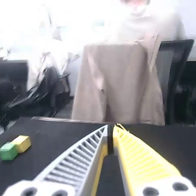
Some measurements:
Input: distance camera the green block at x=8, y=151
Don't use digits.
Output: Four hundred sixty-three millimetres
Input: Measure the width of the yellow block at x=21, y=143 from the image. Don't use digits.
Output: Thirty-nine millimetres
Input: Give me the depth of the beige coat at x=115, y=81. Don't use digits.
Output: Seven hundred thirty-four millimetres
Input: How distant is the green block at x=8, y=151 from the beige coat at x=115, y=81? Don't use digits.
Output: Four hundred twenty-four millimetres
